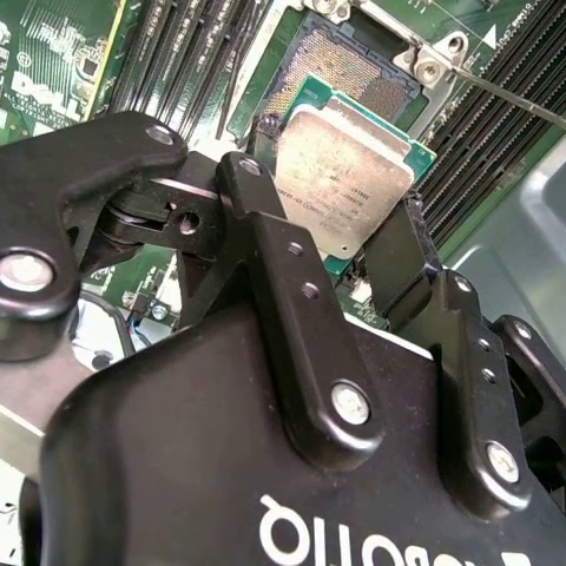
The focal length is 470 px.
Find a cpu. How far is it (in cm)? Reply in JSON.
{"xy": [341, 170], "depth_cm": 14.5}
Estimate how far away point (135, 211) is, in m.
0.104
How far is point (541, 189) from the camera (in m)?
0.202
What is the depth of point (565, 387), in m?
0.112
